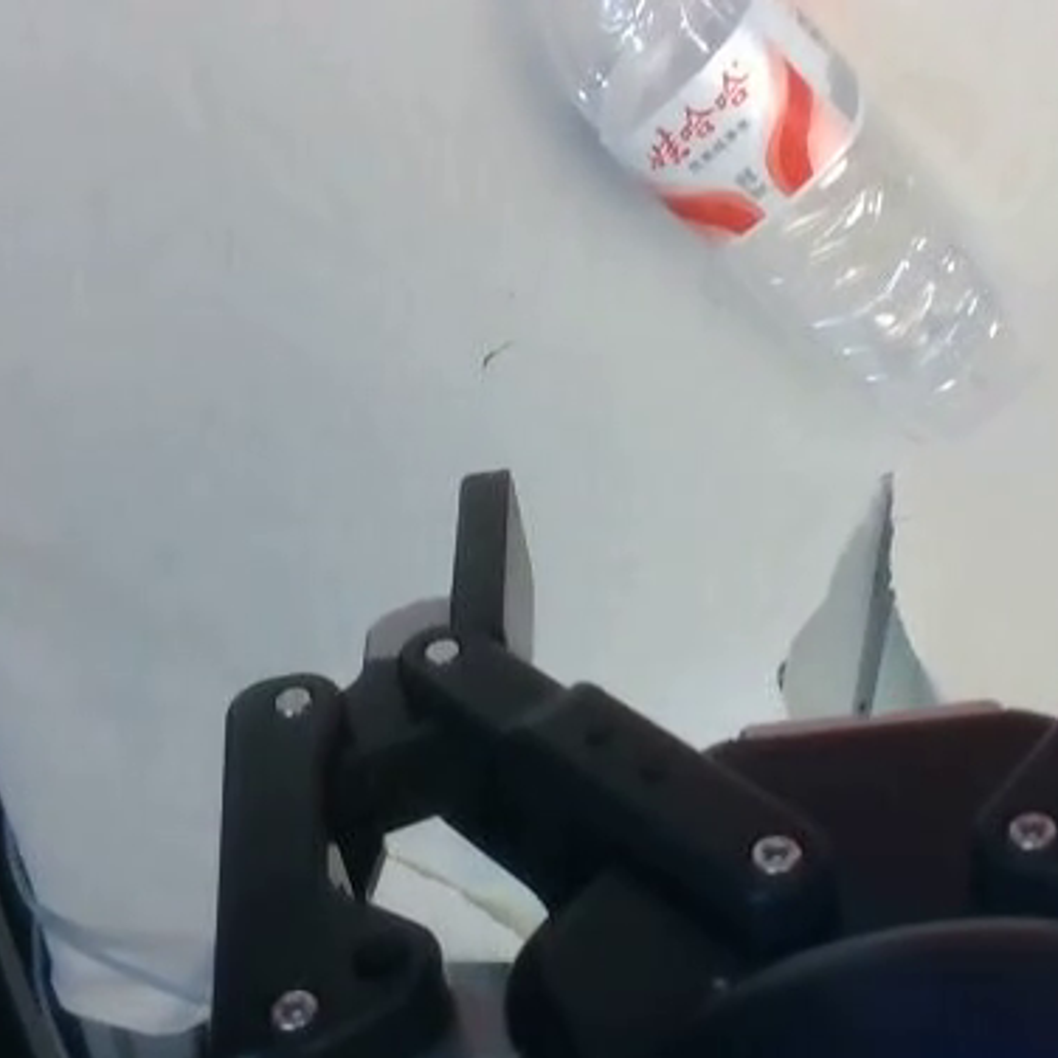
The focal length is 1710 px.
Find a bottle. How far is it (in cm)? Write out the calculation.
Location: (721, 99)
Opposite edges: (720, 248), (862, 103)
Apparent size = sqrt((862 - 720)**2 + (248 - 103)**2) = 203 px
Actual size ~ 5.6 cm
Distance from the camera = focal length * actual size / apparent size = 1710 * 5.6 / 203 = 47.2 cm
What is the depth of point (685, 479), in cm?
64.6
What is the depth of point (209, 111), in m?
0.547
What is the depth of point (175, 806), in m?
0.781
